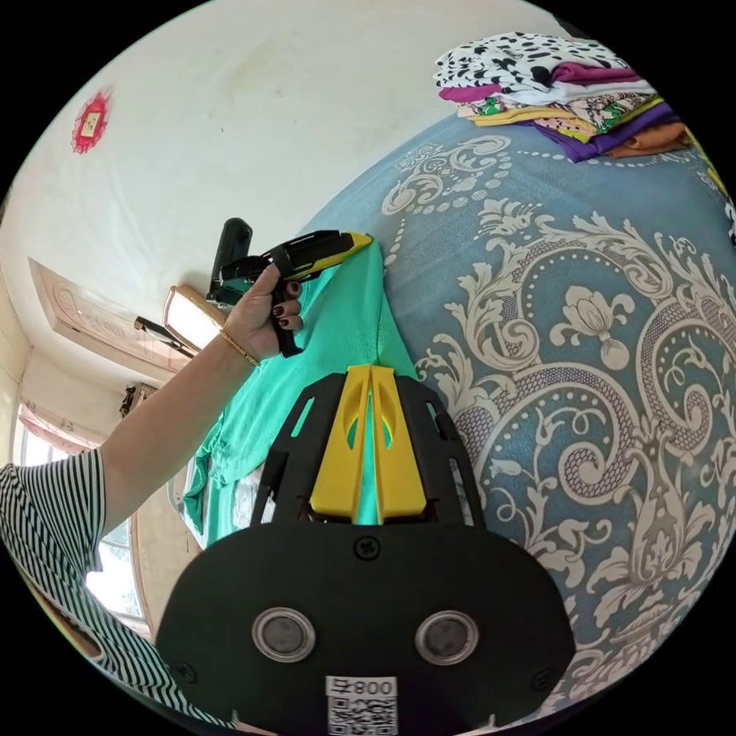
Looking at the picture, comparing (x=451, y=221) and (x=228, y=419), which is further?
(x=228, y=419)

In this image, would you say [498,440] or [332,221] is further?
[332,221]

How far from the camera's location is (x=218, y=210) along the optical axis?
689 millimetres

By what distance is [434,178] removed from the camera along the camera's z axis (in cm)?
33.1

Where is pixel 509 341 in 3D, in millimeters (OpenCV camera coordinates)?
(116, -22, 163)

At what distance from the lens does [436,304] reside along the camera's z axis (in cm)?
23.1

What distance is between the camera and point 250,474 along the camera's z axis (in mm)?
391

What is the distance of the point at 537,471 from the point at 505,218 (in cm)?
26.2

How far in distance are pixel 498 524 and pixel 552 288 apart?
0.629 ft

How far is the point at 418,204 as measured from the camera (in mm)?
331

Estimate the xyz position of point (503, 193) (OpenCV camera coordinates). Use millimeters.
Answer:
(177, -229, 210)

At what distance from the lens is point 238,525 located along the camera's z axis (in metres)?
0.379

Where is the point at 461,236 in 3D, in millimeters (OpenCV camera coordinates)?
(116, -164, 239)

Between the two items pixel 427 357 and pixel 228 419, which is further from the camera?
pixel 228 419

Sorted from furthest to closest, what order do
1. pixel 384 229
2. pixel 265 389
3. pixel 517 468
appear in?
pixel 265 389 > pixel 384 229 > pixel 517 468

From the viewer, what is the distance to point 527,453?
126mm

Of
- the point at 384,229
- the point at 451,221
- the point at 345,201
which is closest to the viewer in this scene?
the point at 451,221

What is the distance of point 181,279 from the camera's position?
95.6 centimetres

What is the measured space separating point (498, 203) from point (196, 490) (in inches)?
45.87

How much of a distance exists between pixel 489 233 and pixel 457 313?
11.3cm

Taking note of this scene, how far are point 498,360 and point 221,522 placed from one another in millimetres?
748

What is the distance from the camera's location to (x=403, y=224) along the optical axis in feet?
1.109

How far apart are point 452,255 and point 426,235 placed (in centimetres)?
7.3
